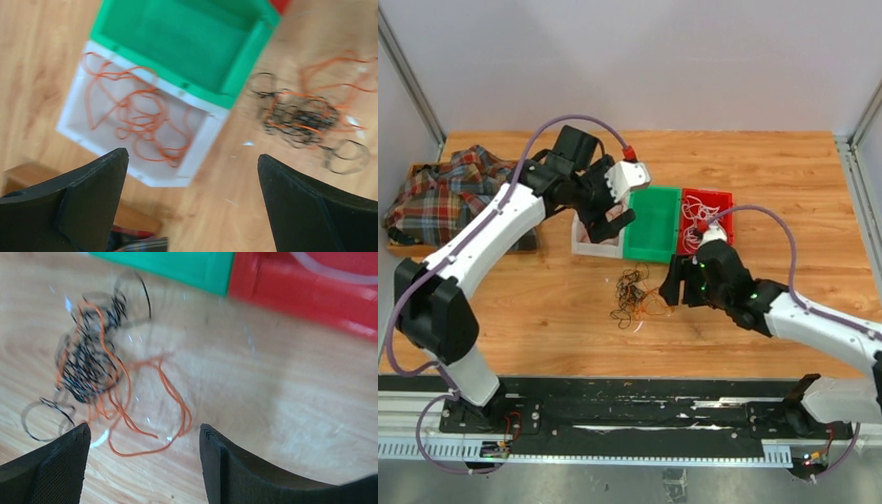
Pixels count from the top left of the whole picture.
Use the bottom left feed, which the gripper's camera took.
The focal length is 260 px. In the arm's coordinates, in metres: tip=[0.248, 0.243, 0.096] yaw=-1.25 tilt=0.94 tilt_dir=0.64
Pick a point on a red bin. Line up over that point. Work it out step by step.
Red bin: pixel (326, 300)
Spot straight below the gripper: (185, 420)
Offset right in the image ~ 0.095 m
Offset up in the image ~ 0.073 m
Image right, in the arm's axes = (cos(yaw), sin(yaw)) = (cos(-1.25), sin(-1.25)) = (0.315, -0.949)
Image up, in the arm's axes = (-sin(yaw), cos(yaw)) = (0.949, 0.315)
Move = offset right * image right + offset up * image up = 0.095 * (0.315, -0.949) + 0.073 * (0.949, 0.315) = (0.099, -0.067) m
Target = tip + move = (0.248, 0.243) + (0.099, -0.067) = (0.347, 0.176) m
Length of the move = sqrt(0.099**2 + (-0.067)**2) = 0.120 m
Lined up before the move (within 0.02 m)? 0.120 >= 0.02, so no
